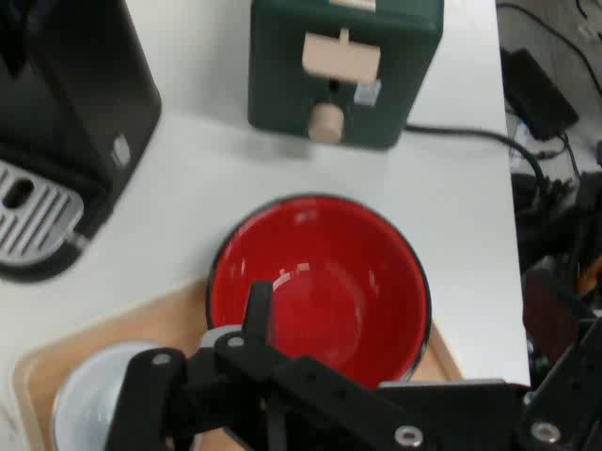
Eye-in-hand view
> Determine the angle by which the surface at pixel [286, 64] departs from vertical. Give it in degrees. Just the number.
2
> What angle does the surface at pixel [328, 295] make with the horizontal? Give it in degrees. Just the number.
3
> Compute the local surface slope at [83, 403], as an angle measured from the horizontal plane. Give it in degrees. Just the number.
28
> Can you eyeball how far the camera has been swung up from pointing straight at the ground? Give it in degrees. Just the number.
23
